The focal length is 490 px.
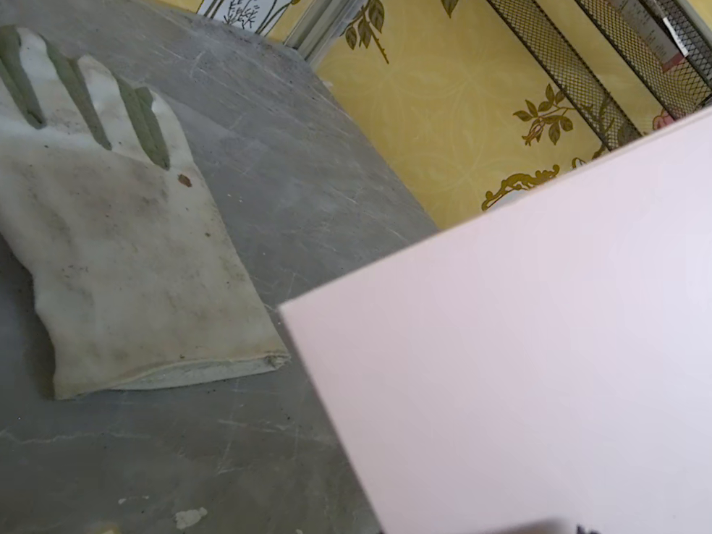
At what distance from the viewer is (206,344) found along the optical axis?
0.316 m

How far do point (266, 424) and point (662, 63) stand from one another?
1.742 feet

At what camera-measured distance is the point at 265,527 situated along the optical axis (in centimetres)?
27.1

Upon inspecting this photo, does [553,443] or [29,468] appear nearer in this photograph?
[553,443]

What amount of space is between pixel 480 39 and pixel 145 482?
651 mm

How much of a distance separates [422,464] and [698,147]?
0.077 metres

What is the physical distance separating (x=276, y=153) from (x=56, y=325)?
29.4cm

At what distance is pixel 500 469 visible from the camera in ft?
0.279

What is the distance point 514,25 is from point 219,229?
46.7 cm

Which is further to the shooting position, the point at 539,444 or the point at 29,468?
the point at 29,468

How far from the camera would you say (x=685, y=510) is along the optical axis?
0.290ft

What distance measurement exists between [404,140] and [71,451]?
0.615 metres

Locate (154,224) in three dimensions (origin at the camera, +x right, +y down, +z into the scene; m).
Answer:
(-0.119, -0.024, 0.348)

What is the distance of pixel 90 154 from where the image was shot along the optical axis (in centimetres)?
35.8

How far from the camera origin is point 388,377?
83mm

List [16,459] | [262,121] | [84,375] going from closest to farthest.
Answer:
1. [16,459]
2. [84,375]
3. [262,121]

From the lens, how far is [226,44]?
61.3cm

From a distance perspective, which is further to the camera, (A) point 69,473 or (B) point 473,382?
(A) point 69,473

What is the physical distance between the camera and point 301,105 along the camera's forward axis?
0.639 m

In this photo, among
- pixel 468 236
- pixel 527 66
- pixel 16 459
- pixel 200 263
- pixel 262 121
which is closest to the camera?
pixel 468 236

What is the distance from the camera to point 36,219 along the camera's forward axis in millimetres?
297

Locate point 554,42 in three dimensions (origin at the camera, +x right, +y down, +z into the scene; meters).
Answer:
(0.260, -0.277, 0.600)

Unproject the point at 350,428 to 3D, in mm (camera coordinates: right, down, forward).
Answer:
(0, 26, 84)
